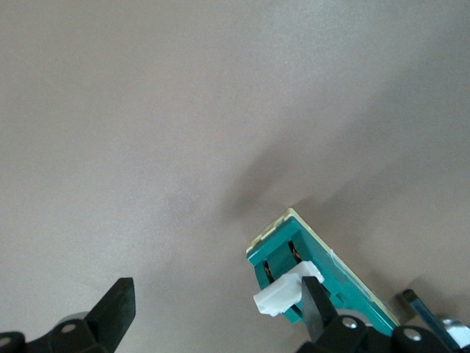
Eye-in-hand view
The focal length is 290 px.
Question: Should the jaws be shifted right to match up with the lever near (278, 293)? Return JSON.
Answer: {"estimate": true}

